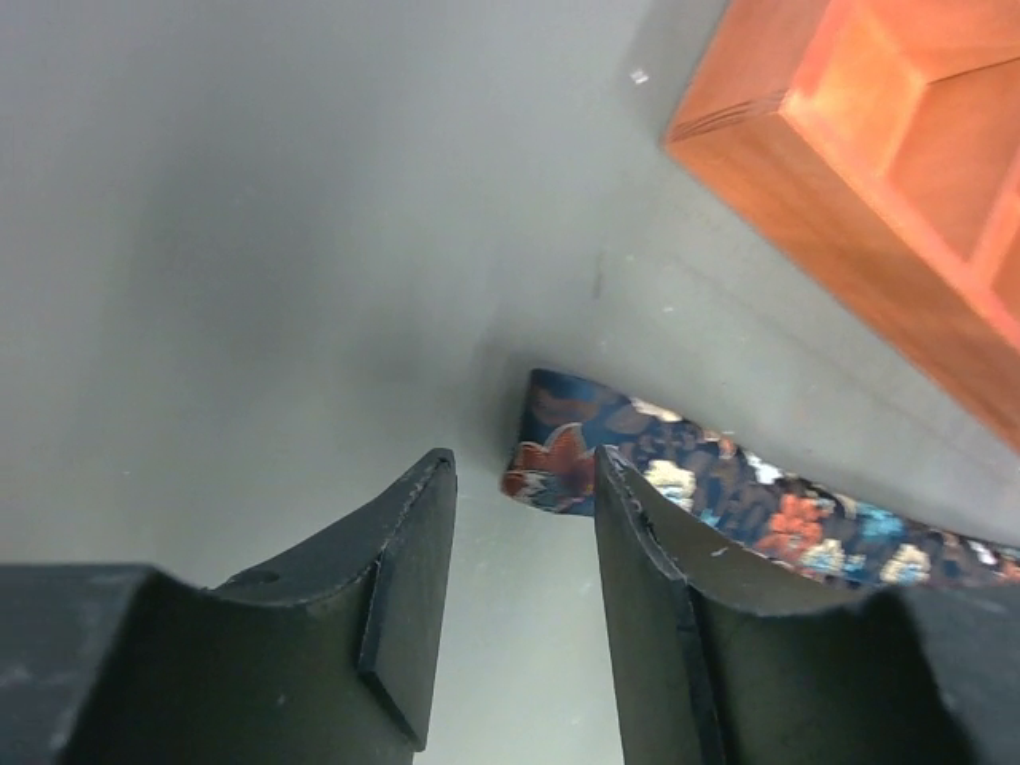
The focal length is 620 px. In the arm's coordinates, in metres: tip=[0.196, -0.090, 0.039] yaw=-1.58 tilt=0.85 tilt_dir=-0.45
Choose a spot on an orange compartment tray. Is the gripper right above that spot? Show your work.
Orange compartment tray: pixel (883, 136)
Going straight down, the gripper lands at: (473, 438)
Error right in the image ~ 0.159 m
Error up in the image ~ 0.099 m
Image right, in the arm's axes = (cos(yaw), sin(yaw)) = (cos(-1.58), sin(-1.58)) = (-0.009, -1.000)
Image up, in the arm's axes = (-sin(yaw), cos(yaw)) = (1.000, -0.009)
Move = error right * image right + error up * image up = 0.159 * (-0.009, -1.000) + 0.099 * (1.000, -0.009) = (0.098, -0.160) m
New position = tip + move = (0.196, -0.090) + (0.098, -0.160) = (0.294, -0.250) m
Length of the move = sqrt(0.098**2 + (-0.160)**2) = 0.188 m
Lined up (within 0.02 m)? 0.188 >= 0.02, so no
